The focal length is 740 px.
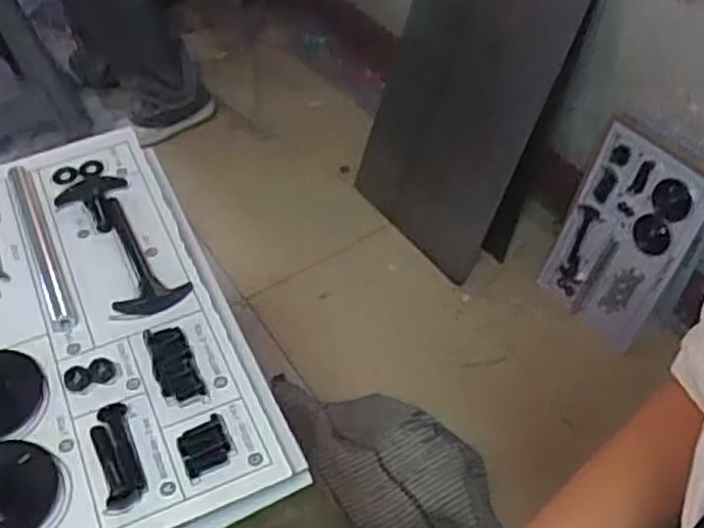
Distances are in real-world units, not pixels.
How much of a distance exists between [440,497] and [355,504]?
133 mm

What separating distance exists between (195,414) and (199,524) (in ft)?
0.23

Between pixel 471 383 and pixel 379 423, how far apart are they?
28.3 cm

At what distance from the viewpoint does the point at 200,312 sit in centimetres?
54.2

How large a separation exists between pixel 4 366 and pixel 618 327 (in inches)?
45.13

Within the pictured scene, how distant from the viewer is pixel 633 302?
1.36 meters

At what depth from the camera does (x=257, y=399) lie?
50.1 centimetres

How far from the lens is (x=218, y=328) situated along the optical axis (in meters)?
0.54

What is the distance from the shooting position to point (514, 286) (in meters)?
1.54

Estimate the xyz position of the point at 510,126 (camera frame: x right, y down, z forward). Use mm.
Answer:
(295, -257, 1381)

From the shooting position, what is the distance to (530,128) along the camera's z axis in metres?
1.33

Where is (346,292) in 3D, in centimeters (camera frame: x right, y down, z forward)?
(-1.2, 6.0, 156.4)

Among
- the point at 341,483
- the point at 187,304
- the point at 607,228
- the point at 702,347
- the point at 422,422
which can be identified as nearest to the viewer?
the point at 702,347

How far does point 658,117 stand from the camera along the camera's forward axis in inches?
49.52

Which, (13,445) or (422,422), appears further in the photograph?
(422,422)

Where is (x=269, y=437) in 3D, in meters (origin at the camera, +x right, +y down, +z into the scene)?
(-0.053, 0.112, 0.479)

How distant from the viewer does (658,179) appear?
4.208 feet

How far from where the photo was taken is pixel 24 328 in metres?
0.53

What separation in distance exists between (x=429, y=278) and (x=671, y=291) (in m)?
0.46

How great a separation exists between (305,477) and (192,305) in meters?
0.15

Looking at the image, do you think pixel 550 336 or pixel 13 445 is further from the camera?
pixel 550 336

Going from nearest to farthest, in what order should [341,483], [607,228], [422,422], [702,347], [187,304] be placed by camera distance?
[702,347] → [187,304] → [341,483] → [422,422] → [607,228]

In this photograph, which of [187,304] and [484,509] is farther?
[484,509]
